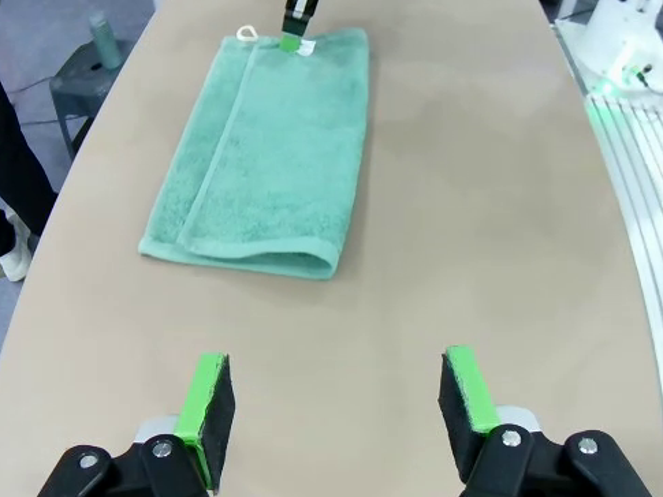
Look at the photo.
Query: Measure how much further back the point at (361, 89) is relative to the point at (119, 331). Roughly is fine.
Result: 14 cm.
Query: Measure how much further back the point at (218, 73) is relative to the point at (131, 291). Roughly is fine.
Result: 15 cm.
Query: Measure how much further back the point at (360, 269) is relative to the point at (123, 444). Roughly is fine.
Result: 9 cm.
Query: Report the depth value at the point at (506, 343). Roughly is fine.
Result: 40 cm.
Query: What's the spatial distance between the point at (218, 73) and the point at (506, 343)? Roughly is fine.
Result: 44 cm.
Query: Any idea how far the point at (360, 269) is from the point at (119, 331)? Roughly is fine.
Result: 22 cm.
